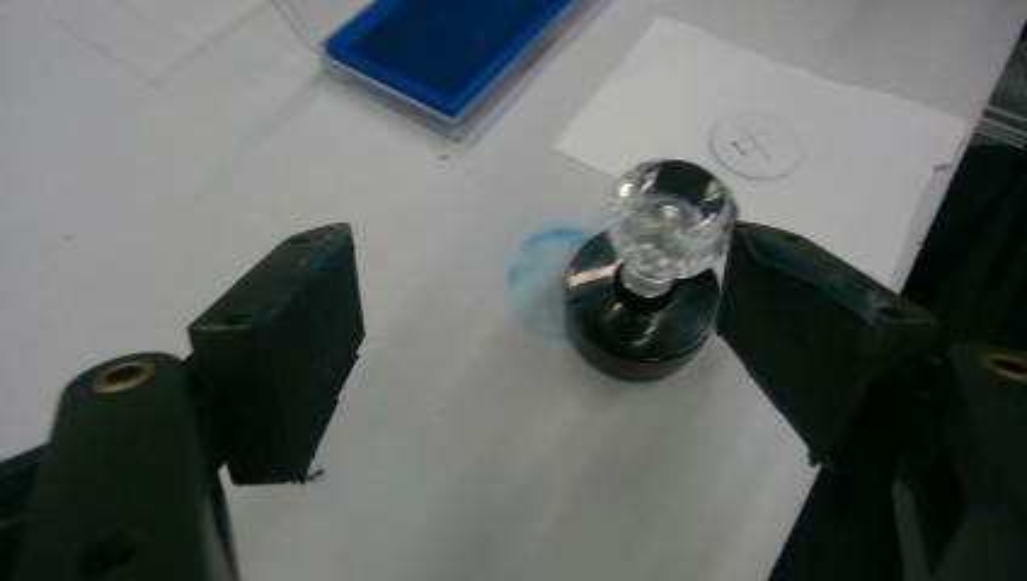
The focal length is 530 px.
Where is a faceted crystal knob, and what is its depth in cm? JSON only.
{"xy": [672, 209], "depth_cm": 13.5}
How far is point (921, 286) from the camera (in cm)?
19.8
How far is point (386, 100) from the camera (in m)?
0.252
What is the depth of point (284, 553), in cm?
16.5
